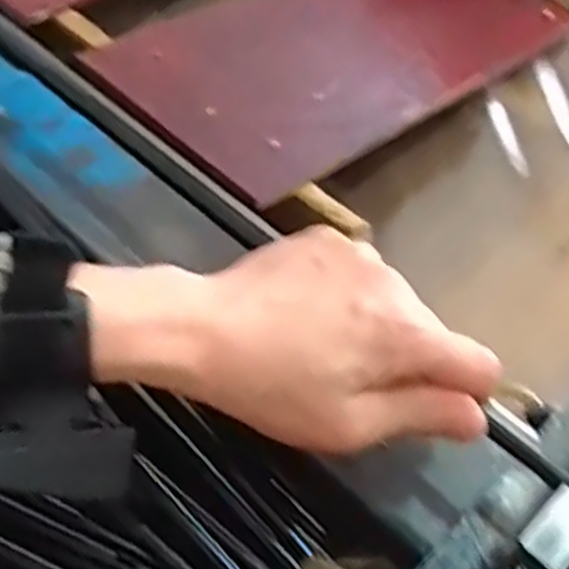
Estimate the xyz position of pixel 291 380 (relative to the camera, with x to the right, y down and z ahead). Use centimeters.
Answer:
(0.2, 3.4, 28.8)

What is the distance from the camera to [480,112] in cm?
58.9

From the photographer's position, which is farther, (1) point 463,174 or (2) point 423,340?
(1) point 463,174

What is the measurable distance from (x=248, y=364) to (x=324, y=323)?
1.23 inches

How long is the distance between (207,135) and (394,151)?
16.0 centimetres

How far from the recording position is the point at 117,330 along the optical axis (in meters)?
0.275

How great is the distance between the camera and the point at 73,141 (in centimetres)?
46.6

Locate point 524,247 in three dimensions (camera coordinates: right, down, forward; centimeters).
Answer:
(15.2, -2.4, 51.2)

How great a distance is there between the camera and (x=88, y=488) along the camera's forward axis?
299mm

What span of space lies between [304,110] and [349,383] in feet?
0.831

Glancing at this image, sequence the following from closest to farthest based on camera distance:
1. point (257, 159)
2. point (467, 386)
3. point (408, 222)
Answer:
point (467, 386)
point (257, 159)
point (408, 222)

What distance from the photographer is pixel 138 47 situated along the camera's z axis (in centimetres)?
53.2

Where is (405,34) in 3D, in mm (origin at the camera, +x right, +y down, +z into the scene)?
(87, -180, 584)

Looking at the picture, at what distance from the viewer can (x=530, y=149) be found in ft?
1.911

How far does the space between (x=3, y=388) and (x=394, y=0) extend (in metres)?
0.454

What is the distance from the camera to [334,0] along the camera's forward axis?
0.587m

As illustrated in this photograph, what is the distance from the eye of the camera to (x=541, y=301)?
511 mm

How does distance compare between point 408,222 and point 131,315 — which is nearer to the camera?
point 131,315

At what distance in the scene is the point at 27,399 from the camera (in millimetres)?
286

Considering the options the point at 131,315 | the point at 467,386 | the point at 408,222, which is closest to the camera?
the point at 131,315

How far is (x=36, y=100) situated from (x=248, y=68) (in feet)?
0.432

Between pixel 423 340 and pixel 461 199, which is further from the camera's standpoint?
pixel 461 199

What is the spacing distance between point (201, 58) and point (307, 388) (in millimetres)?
299
